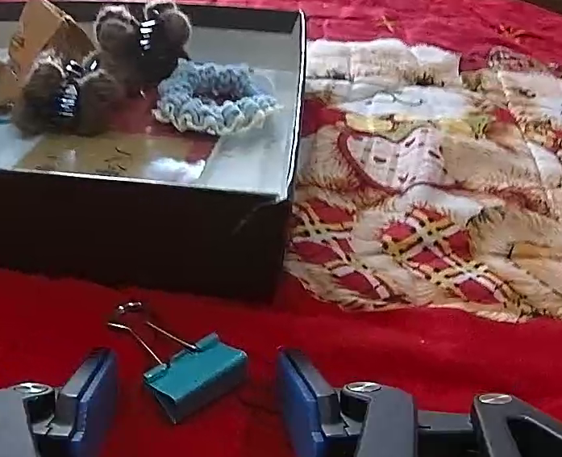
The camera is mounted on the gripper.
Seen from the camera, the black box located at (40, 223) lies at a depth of 0.186 m.
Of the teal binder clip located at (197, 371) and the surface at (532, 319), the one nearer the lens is the teal binder clip located at (197, 371).
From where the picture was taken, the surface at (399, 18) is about 0.486 m away.
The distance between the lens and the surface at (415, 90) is 0.361 m.
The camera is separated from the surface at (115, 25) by 0.284 m.
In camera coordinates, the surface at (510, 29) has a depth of 0.493 m.
